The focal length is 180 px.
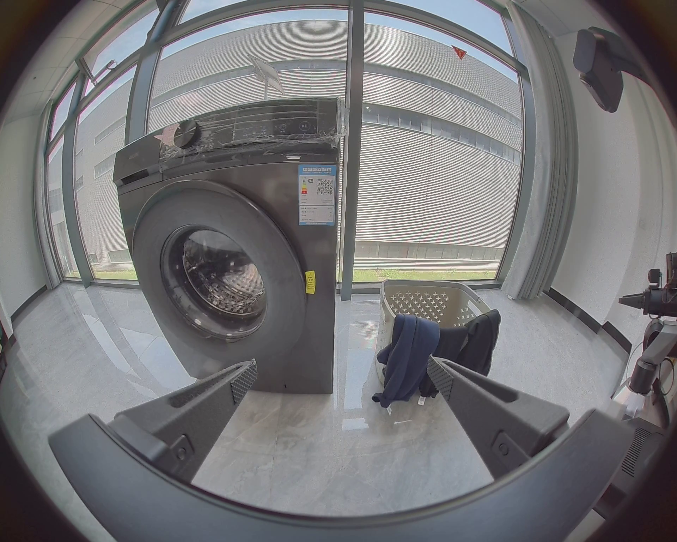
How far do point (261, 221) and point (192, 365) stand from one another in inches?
24.82

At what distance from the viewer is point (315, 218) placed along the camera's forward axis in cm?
32.7

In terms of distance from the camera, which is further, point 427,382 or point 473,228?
point 473,228

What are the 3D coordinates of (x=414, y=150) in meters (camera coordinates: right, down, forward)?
(0.465, -0.736, 0.953)

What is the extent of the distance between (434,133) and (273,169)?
1.17 metres

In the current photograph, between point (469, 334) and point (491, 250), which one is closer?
point (469, 334)

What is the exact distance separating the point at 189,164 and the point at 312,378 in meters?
0.64

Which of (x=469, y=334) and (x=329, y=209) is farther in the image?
(x=469, y=334)

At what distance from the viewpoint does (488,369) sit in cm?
46.5

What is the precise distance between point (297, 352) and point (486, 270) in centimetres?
170.8

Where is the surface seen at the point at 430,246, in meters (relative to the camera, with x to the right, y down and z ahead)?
(0.662, -0.178, 1.231)

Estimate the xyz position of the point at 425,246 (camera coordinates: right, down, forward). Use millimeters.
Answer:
(624, -175, 1230)

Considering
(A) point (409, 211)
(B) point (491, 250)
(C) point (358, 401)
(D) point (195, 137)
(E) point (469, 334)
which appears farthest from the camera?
(B) point (491, 250)

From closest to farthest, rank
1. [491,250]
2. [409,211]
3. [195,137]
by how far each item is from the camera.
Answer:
1. [195,137]
2. [409,211]
3. [491,250]

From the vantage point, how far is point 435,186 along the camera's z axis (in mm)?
1054

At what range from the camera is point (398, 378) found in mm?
456

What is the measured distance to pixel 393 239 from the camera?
46.94 inches

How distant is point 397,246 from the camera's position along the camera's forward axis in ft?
3.99

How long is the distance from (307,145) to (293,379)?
623 mm

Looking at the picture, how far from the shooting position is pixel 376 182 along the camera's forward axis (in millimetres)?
1030

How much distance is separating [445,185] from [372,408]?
1311 mm

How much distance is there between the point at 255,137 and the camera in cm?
25.2

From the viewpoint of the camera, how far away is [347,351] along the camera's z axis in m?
0.79
